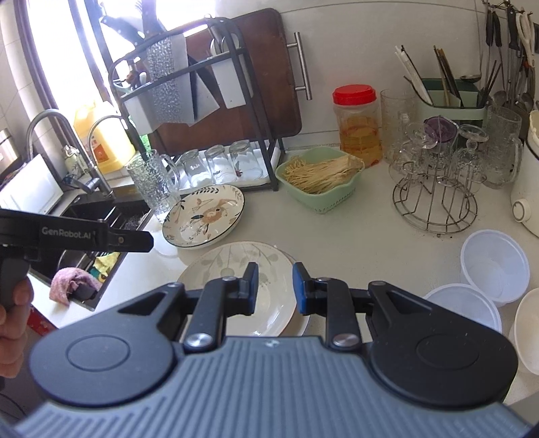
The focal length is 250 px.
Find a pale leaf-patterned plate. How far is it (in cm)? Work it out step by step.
Pixel: (208, 213)
Edges: (165, 239), (242, 195)
Size in pixels = √((242 − 165)² + (239 − 195)²) = 89 px
True size ≈ 18.0 cm
Distance = focal length × true size ÷ size in pixels = 250 × 18.0 ÷ 89 = 50.6 cm
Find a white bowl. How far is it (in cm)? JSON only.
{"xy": [459, 298], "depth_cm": 21.6}
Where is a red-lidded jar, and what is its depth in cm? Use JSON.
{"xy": [354, 102], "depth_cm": 43.3}
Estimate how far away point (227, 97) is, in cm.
41.6
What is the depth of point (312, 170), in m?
0.43
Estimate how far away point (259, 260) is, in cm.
35.3
